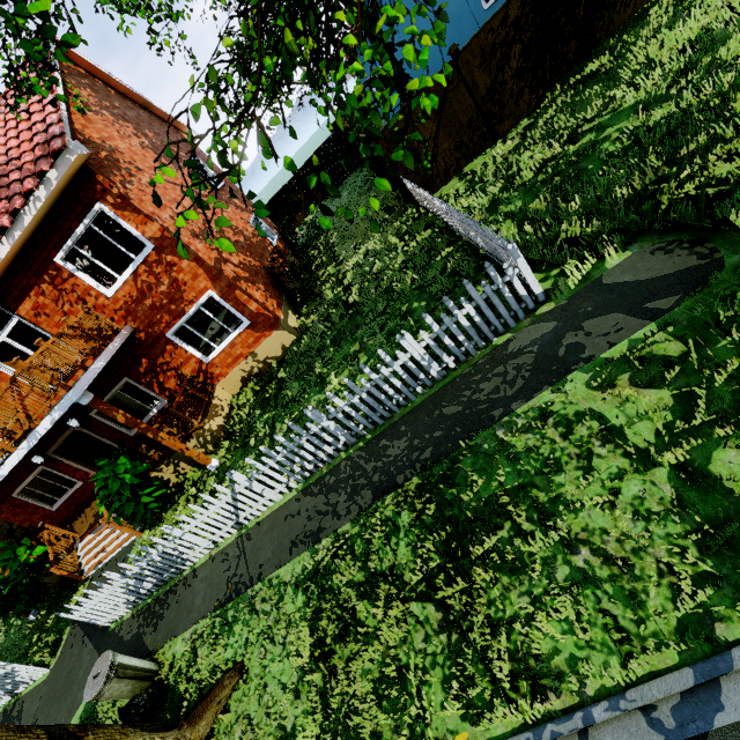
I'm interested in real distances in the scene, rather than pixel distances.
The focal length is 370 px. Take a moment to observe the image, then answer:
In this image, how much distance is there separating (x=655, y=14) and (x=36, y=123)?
14.7 meters

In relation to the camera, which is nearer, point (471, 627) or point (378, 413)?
point (471, 627)

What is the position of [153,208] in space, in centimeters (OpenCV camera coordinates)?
(-552, -410, 941)

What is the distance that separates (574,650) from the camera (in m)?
3.22

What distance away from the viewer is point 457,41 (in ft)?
59.2

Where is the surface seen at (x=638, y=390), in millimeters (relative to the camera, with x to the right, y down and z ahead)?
(2966, 223, 4082)

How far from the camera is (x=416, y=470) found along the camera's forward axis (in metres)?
5.44

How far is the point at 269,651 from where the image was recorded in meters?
5.31

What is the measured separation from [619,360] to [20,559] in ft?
50.9

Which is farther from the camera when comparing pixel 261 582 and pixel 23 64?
pixel 23 64

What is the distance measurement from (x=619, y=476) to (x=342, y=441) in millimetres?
4239

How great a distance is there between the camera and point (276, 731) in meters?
4.57

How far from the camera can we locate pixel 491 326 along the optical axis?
19.1 ft

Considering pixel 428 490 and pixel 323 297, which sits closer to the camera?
pixel 428 490

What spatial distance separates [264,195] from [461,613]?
8432 cm

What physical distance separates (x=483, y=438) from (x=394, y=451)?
60.9 inches

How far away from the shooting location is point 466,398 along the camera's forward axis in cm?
563

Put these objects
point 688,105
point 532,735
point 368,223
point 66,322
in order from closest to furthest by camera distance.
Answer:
point 532,735 < point 688,105 < point 66,322 < point 368,223

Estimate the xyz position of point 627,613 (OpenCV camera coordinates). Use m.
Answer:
(2.18, 2.06, 3.13)

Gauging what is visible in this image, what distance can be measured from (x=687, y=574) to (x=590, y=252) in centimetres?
457

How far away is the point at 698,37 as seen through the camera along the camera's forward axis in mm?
6766

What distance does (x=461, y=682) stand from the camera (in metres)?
3.59

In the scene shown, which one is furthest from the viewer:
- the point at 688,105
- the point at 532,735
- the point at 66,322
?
the point at 66,322
